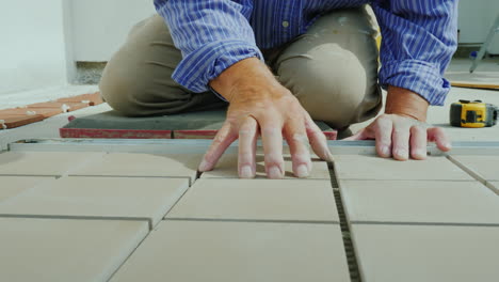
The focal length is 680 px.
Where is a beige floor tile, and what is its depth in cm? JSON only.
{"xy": [259, 200], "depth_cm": 86.3}
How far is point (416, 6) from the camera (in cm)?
121.5
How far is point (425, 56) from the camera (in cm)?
120.6
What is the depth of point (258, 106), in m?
0.981
